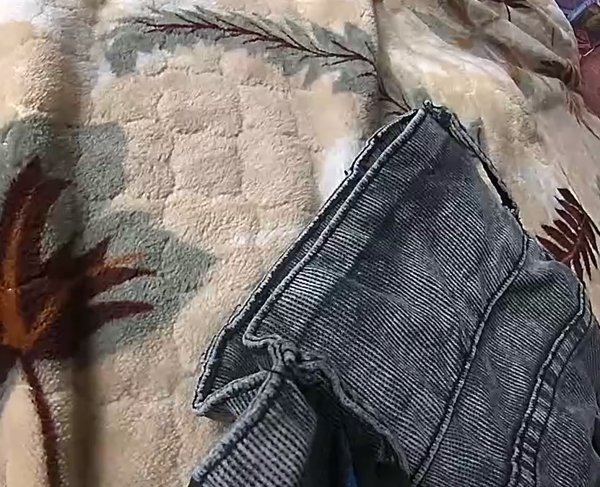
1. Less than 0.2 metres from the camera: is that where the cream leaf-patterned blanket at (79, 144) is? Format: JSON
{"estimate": true}
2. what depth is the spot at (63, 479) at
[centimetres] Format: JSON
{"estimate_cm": 9.0}
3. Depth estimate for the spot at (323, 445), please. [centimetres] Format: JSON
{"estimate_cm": 9.6}
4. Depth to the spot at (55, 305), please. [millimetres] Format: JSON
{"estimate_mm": 105}
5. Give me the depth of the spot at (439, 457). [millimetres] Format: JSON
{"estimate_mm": 113}
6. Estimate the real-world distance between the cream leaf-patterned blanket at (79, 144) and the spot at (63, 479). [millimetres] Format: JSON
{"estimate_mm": 105}
